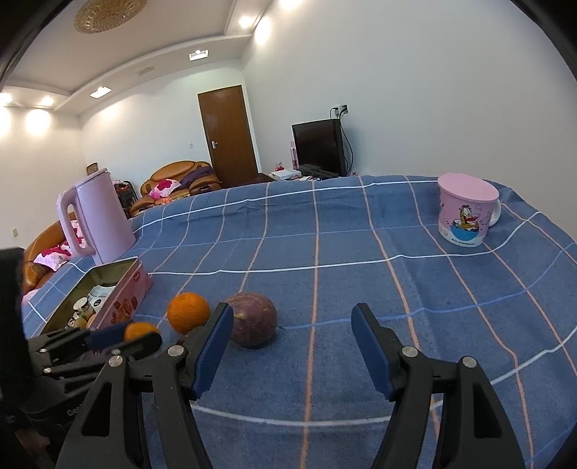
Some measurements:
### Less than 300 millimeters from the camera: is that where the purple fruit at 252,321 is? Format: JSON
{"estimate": true}

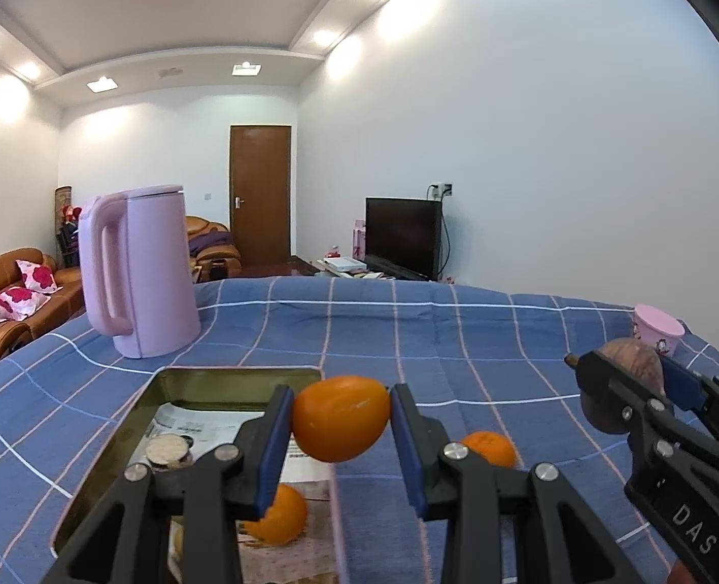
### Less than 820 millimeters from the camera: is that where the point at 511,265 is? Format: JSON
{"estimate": false}

